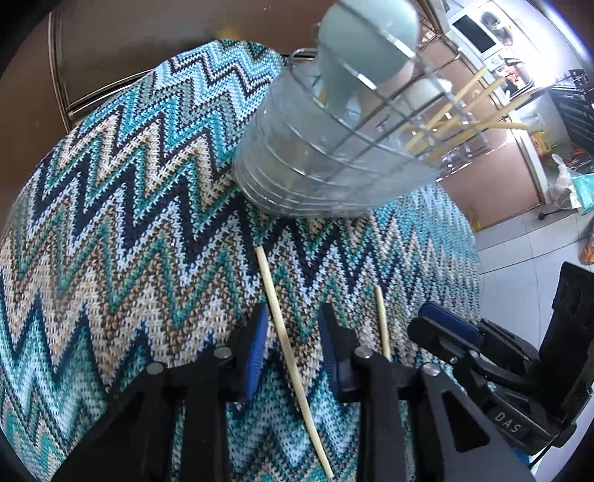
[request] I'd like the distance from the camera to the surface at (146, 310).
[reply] It's roughly 10.4 centimetres from the lens.
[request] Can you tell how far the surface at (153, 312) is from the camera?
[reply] Roughly 10.5 centimetres from the viewpoint.
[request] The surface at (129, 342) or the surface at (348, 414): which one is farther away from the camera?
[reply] The surface at (348, 414) lies farther out.
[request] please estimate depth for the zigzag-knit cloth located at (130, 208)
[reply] Looks like 11.2 centimetres.
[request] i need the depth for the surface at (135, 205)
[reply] Approximately 11.4 centimetres.
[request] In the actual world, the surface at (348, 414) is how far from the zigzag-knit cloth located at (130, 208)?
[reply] Around 21.3 centimetres.
